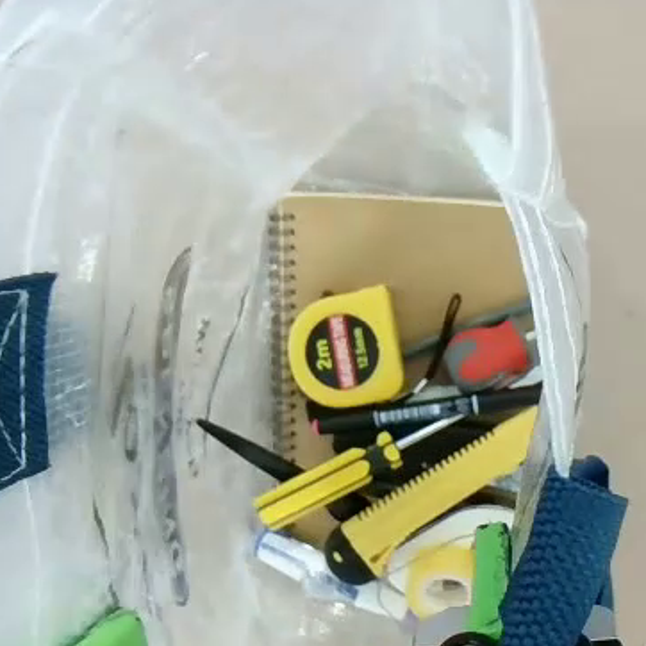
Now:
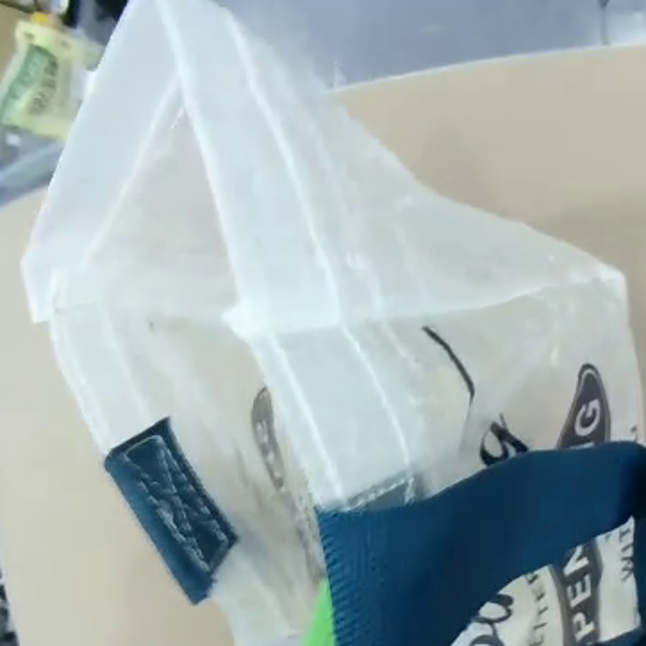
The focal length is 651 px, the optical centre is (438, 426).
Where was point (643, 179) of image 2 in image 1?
[614, 87]
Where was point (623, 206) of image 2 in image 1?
[586, 108]
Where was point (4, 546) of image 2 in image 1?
out of view
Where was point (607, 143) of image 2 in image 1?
[584, 40]
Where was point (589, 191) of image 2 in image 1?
[553, 83]
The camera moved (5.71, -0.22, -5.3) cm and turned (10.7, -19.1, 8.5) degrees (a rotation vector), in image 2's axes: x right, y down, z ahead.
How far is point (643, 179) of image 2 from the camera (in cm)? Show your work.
Match in image 1: (614, 87)
Lens distortion: too large to triangulate
Estimated depth ≈ 36.6 cm
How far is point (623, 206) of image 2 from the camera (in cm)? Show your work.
Match in image 1: (586, 108)
Lens distortion: too large to triangulate
Estimated depth ≈ 37.3 cm
